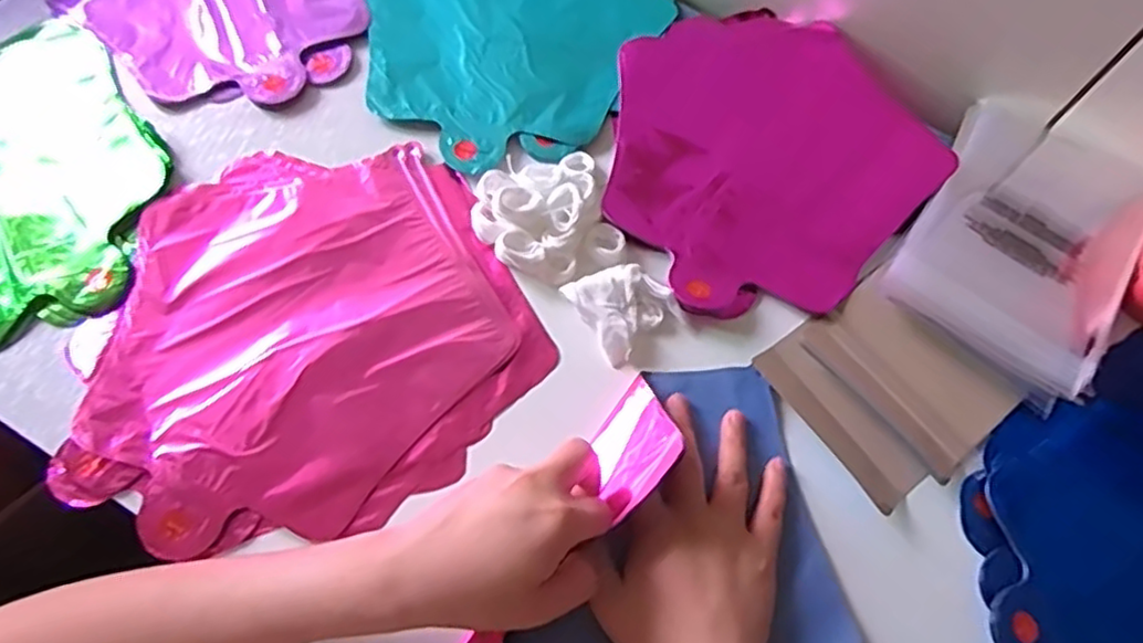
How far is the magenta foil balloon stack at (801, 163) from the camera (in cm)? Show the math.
Endpoints: (613, 163), (958, 163)
True span ~ 23.7 cm
Span in pixels = 958 - 613 = 345 px
Focal length ~ 720 px
Distance from the camera = focal length * true span / span in pixels = 720 * 23.7 / 345 = 49.5 cm
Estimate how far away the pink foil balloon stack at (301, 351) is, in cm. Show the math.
Endpoints: (96, 361), (558, 358)
True span ~ 27.6 cm
Span in pixels = sqrt((558 - 96)**2 + (361 - 358)**2) = 462 px
Distance from the camera = focal length * true span / span in pixels = 720 * 27.6 / 462 = 43.0 cm
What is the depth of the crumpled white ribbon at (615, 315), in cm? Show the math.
Endpoints: (567, 283), (624, 365)
True span ~ 6.2 cm
Span in pixels = sqrt((624 - 567)**2 + (365 - 283)**2) = 100 px
Distance from the camera = focal length * true span / span in pixels = 720 * 6.2 / 100 = 44.6 cm
